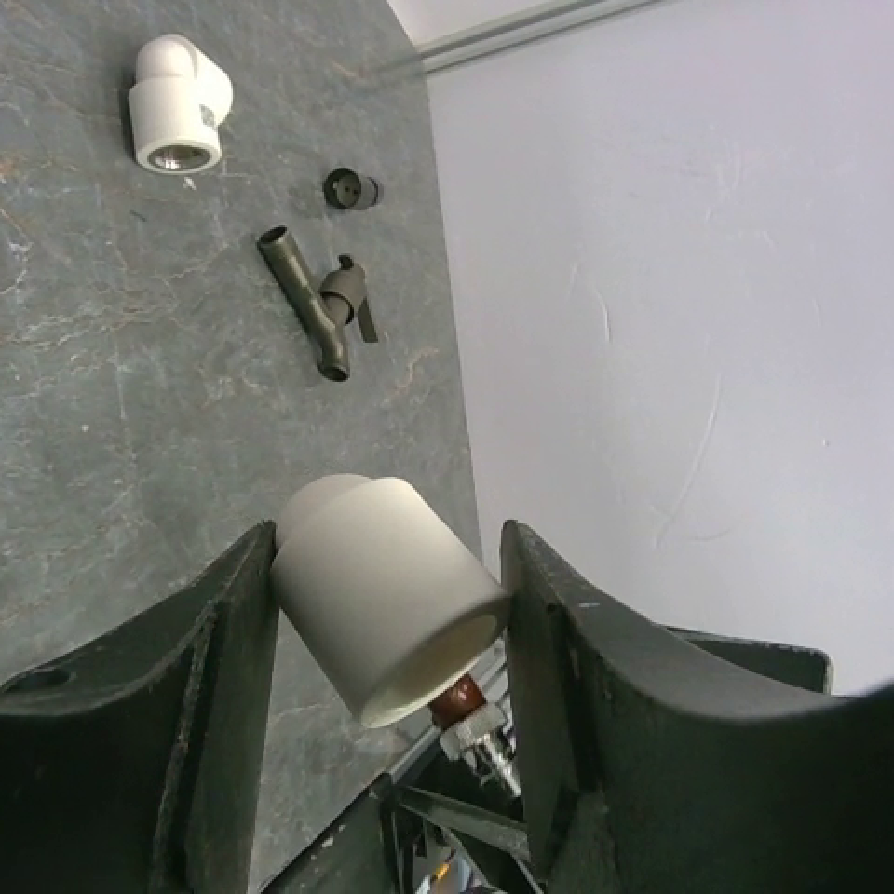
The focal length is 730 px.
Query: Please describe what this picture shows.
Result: A dark two-fingered gripper holds a white pipe fitting above a grey surface on which another white fitting, a dark metallic tap and a small dark cylindrical part are lying.
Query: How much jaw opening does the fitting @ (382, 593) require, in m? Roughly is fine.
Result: 0.05 metres
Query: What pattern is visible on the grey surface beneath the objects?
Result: A marble-like pattern of veins
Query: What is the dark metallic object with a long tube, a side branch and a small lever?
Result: A faucet or tap
